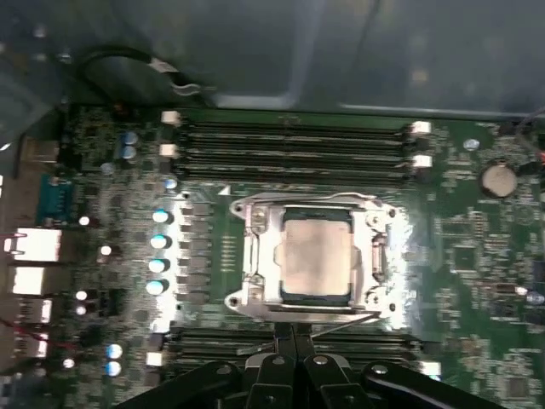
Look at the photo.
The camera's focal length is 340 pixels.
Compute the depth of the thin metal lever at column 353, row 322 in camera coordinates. 8 in.
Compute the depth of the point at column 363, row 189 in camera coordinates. 8 in.
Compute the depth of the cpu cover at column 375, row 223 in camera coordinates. 8 in.
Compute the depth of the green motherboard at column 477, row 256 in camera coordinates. 8 in.
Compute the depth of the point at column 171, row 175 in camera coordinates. 8 in.
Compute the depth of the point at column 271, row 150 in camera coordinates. 8 in.
